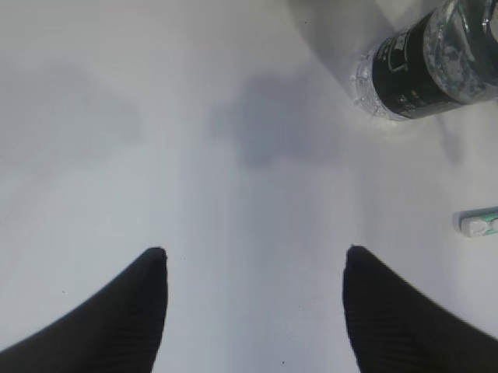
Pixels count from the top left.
### you need to point at the bottle located at (436, 67) - up or down in your camera picture?
Up.

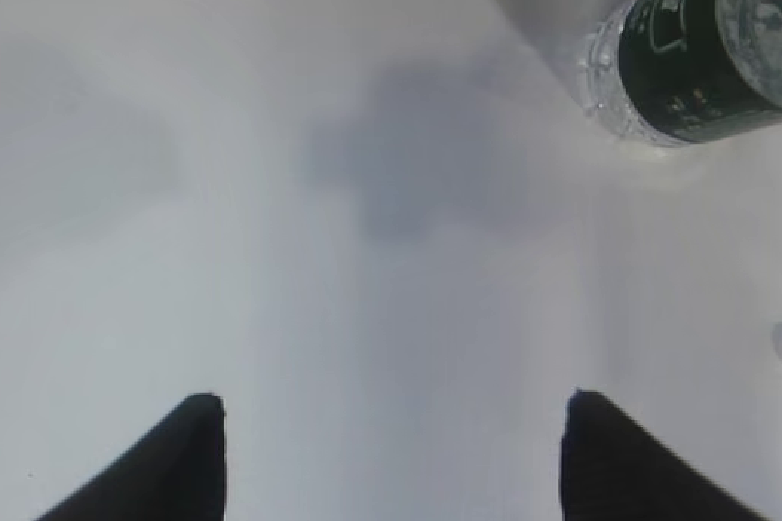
### you need to point at the bottle located at (739, 43) - up or down in your camera picture?
Up.

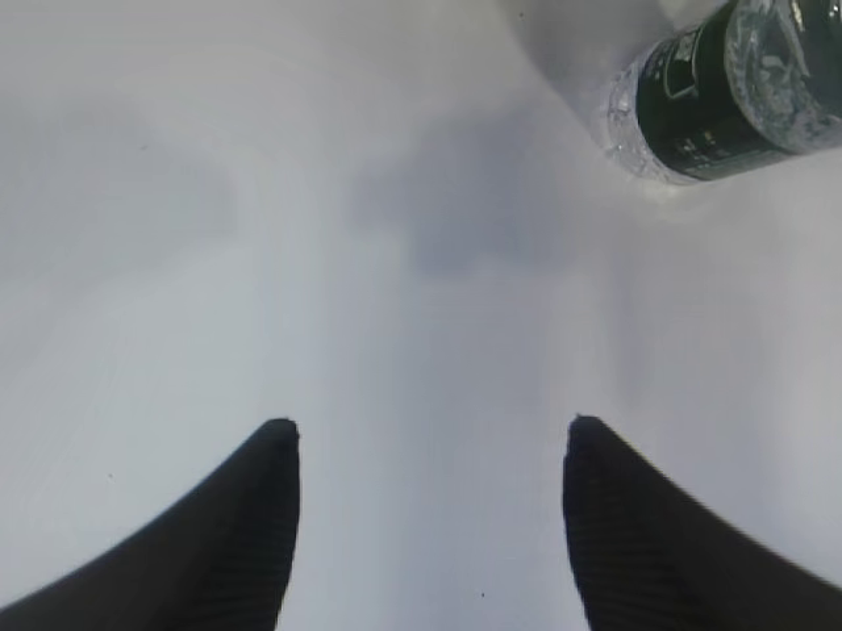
### you need to point at the bottle located at (738, 95) - up or down in your camera picture?
Up.

